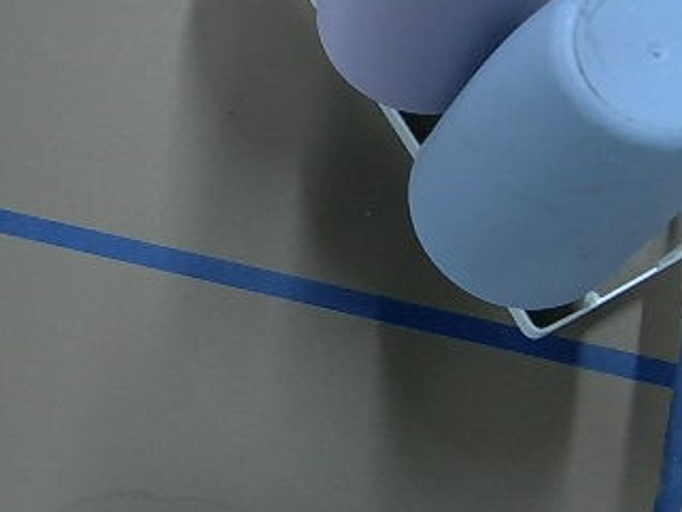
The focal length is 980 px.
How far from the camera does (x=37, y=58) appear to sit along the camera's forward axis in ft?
1.380

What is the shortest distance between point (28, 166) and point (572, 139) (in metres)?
0.247

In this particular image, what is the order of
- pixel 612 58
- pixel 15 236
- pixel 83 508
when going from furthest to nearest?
pixel 15 236, pixel 83 508, pixel 612 58

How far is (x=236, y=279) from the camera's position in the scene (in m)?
0.397

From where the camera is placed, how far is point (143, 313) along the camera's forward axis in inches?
15.49

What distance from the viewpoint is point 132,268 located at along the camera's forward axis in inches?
15.68

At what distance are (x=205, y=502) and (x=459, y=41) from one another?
19.7cm

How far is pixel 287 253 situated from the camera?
1.314 ft

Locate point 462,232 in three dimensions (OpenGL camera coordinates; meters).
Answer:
(0.037, 0.007, -0.309)

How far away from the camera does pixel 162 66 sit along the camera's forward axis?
420 millimetres

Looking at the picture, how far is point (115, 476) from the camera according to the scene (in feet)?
1.239

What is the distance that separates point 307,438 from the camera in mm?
382

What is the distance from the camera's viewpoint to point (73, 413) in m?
0.383

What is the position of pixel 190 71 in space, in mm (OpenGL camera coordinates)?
(-65, 80, -420)

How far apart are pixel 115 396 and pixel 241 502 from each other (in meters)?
0.065

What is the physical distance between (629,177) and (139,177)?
0.725 feet

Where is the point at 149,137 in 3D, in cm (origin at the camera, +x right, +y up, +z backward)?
(-8.1, 5.1, -41.2)

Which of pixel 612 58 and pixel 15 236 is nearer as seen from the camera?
pixel 612 58

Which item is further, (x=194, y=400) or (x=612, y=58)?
(x=194, y=400)

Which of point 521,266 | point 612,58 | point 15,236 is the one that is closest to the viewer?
point 612,58

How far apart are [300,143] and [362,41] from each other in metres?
0.088

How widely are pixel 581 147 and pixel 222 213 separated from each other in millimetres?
188
